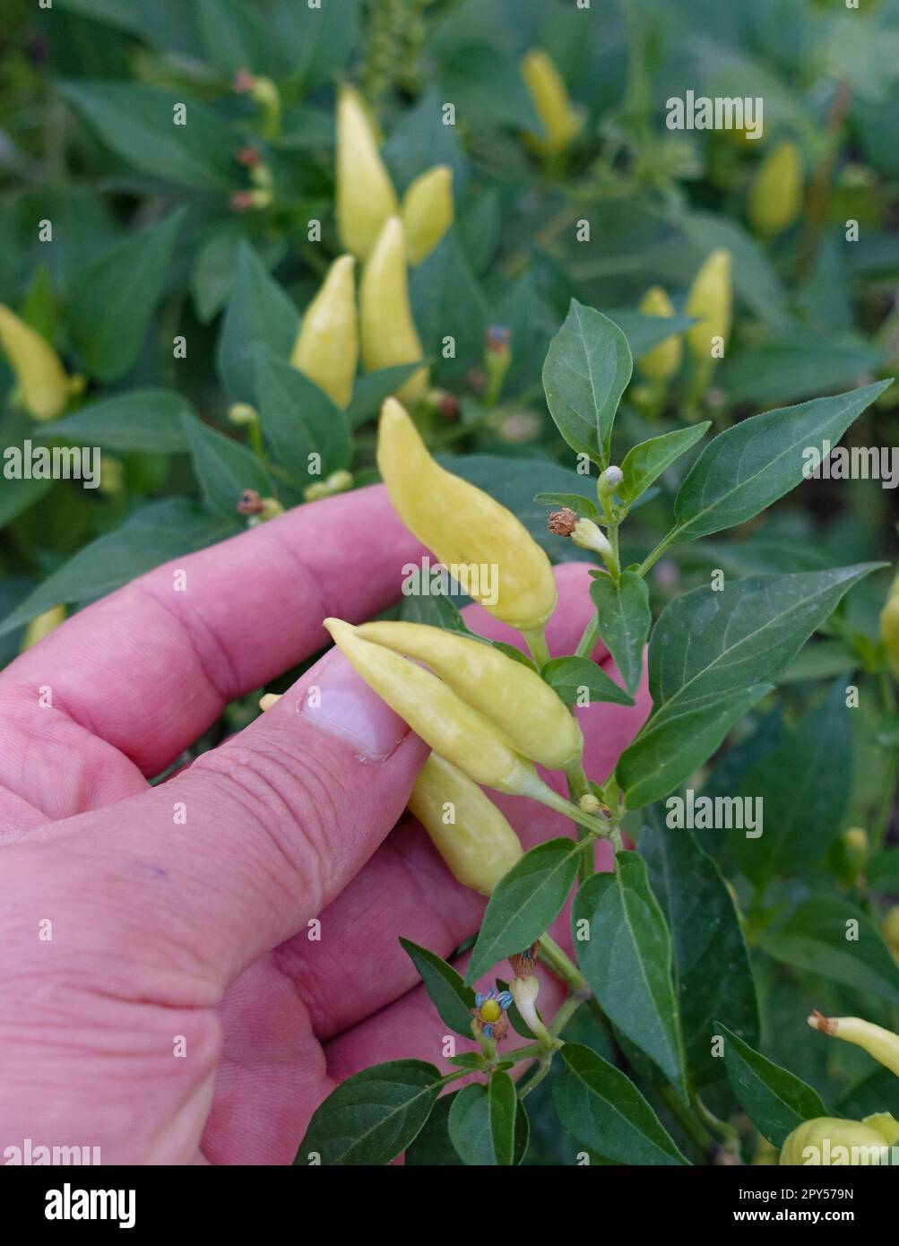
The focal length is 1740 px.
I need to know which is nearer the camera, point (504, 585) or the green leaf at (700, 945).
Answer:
Should be point (504, 585).
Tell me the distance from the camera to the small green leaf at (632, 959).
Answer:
It's 24.6 cm away.
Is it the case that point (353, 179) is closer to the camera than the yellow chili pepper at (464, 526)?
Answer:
No.
